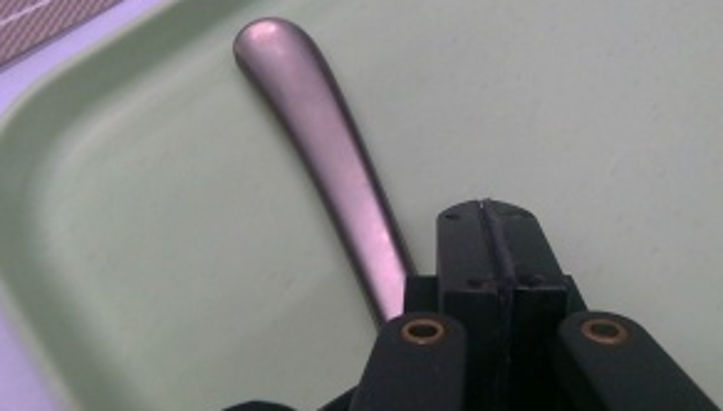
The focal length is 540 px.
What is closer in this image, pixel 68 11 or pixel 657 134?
pixel 657 134

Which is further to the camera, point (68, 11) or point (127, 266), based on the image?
point (68, 11)

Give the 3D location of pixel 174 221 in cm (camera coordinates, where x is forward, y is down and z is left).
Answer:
(12.5, 0.4, 4.1)

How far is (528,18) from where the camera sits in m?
0.136

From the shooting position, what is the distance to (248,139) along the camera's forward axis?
0.132 m

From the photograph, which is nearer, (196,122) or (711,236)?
(711,236)

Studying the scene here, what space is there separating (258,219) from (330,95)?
3.3 centimetres

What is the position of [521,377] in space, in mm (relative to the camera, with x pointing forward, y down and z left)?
(75, 25, -23)

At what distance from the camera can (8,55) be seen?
0.513 ft

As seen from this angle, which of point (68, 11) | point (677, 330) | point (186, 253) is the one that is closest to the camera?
point (677, 330)

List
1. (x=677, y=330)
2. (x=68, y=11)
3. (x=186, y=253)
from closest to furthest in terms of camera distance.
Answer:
1. (x=677, y=330)
2. (x=186, y=253)
3. (x=68, y=11)

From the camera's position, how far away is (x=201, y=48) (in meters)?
0.144

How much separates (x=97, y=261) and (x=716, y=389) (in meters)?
0.130

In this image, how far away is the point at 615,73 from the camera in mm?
127

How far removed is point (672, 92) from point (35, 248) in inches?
5.79

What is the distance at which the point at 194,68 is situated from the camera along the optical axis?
0.143 m

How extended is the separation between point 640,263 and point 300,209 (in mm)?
75

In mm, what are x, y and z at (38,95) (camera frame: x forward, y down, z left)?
(130, -24, 71)

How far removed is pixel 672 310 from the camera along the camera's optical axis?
10.2cm

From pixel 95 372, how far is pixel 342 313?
4.8cm

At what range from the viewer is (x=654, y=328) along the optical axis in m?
0.101

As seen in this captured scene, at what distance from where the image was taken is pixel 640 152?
0.385 ft
